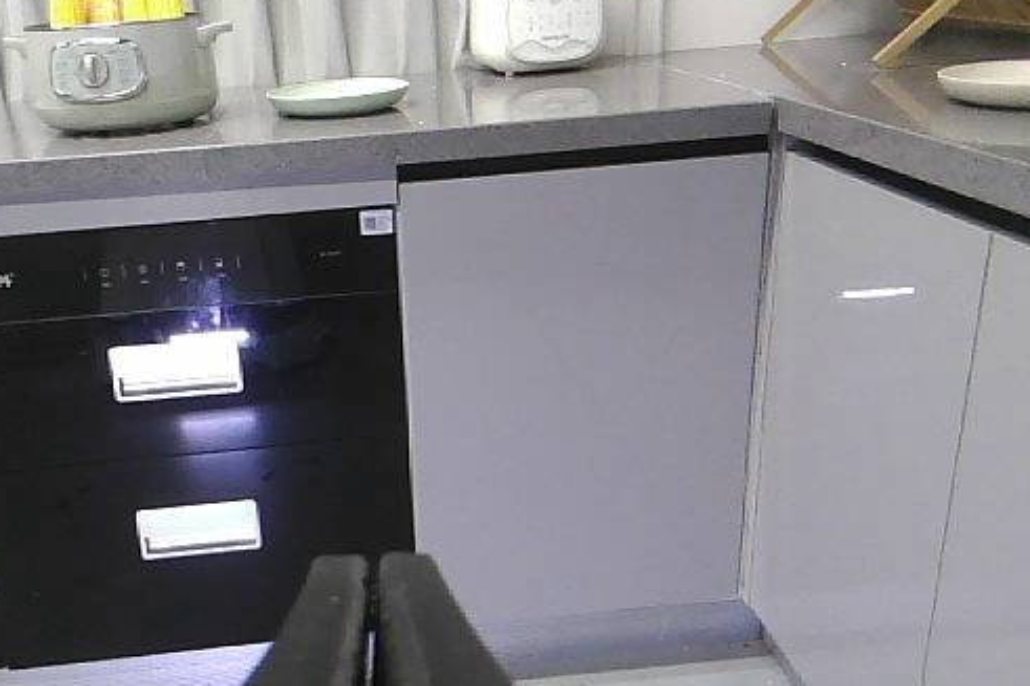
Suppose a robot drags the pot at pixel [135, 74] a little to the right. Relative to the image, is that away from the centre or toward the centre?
Toward the centre

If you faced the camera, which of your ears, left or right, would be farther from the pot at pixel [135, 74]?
Left

